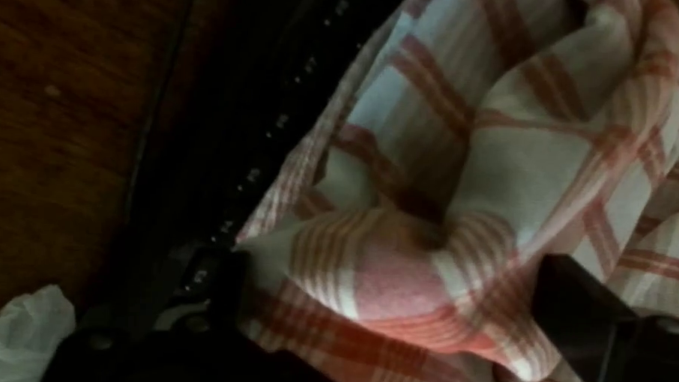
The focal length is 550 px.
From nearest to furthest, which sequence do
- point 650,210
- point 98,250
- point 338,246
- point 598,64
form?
point 338,246
point 598,64
point 98,250
point 650,210

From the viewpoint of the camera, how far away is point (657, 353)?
0.106m

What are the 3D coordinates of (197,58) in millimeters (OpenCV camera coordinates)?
(-45, -42, 173)

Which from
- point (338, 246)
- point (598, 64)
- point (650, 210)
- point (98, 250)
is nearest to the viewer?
point (338, 246)

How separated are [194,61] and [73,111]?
0.040m

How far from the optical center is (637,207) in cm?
19.0

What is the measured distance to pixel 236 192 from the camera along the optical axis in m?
0.168

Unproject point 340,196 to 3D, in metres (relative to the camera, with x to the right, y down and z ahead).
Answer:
(0.000, 0.002, 0.158)

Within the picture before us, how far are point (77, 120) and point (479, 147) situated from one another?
11.7 cm

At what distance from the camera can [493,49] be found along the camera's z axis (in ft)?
0.542

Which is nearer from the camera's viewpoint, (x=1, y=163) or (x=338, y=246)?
(x=338, y=246)

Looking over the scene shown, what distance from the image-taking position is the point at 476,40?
0.528ft

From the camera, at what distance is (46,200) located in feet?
0.538

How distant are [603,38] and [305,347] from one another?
113mm

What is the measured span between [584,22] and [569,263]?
0.216ft

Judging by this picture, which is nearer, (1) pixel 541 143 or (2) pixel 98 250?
(1) pixel 541 143

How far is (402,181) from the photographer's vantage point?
0.520 ft

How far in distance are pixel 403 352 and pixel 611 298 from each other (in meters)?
0.056

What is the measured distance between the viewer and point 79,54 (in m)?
0.155

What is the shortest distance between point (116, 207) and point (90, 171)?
0.016 meters

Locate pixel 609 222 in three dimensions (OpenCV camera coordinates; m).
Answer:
(0.084, 0.010, 0.182)

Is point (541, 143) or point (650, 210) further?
point (650, 210)

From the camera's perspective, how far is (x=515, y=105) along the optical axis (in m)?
0.153
